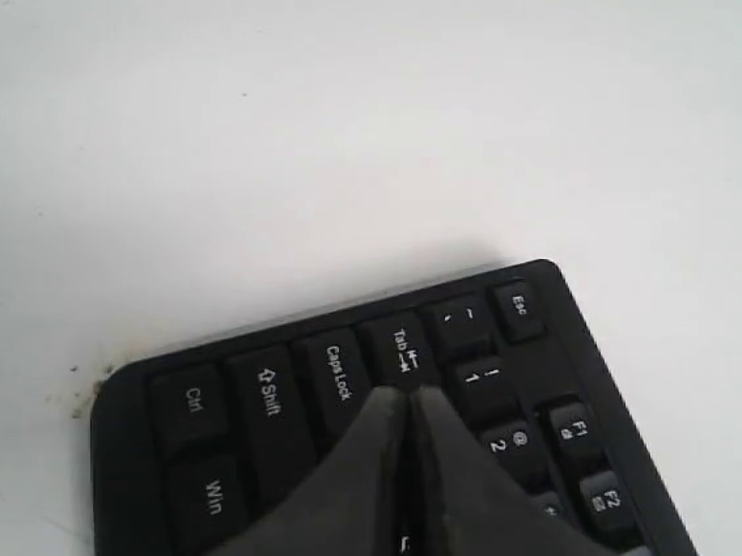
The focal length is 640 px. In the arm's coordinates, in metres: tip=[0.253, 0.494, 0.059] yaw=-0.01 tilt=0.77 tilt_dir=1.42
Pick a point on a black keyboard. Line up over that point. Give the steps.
Black keyboard: pixel (211, 431)
Going straight down, the gripper lands at: (366, 500)
Gap right in the picture ≈ -0.041 m
Gap up in the picture ≈ 0.014 m
Picture right, in the arm's axes = (cos(yaw), sin(yaw)) = (cos(-0.01), sin(-0.01)) = (1.000, -0.010)
Picture up, in the arm's axes = (-sin(yaw), cos(yaw)) = (0.010, 1.000)
Move = gap right * picture right + gap up * picture up = -0.041 * (1.000, -0.010) + 0.014 * (0.010, 1.000) = (-0.041, 0.014) m
Target = tip + move = (0.253, 0.494) + (-0.041, 0.014) = (0.212, 0.508) m
Distance to move = sqrt((-0.041)^2 + 0.014^2) = 0.043 m
Lined up before the move (within 0.02 m)? 0.043 >= 0.02, so no
